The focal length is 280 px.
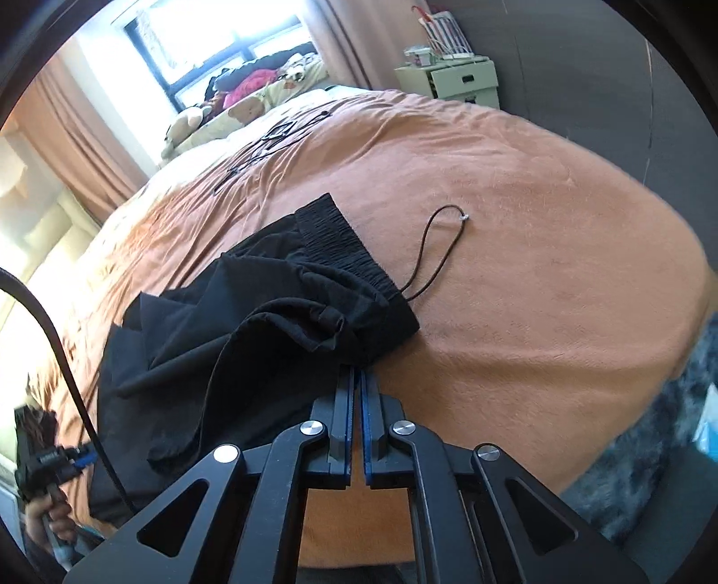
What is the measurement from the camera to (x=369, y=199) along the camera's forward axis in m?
0.312

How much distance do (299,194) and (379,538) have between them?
1.346ft

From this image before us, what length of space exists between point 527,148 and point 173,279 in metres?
0.580

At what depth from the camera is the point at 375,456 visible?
72 millimetres

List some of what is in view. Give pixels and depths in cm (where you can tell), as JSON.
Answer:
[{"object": "pale bedside cabinet", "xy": [453, 79]}, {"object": "pants", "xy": [251, 324], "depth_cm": 14.0}, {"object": "dark drawstring", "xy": [435, 252], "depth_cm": 22.6}, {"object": "blanket", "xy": [539, 270], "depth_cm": 17.6}, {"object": "waistband", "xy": [332, 234]}]

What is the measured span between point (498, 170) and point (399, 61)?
1412 millimetres

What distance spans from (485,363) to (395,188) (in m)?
0.227

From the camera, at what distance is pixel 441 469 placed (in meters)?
0.061

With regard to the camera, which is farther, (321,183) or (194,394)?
(321,183)

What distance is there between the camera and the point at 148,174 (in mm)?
1259

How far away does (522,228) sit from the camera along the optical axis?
0.203 meters

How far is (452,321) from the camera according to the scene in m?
0.185

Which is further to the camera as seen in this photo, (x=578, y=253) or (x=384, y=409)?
(x=578, y=253)

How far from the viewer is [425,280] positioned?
21.4 cm

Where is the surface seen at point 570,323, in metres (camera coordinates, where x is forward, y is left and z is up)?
(0.145, -0.137, -0.013)

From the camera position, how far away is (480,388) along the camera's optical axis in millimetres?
152

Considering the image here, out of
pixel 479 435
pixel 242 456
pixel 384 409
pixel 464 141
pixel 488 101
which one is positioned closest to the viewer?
pixel 242 456

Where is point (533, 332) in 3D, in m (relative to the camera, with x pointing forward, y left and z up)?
(0.155, -0.112, -0.018)
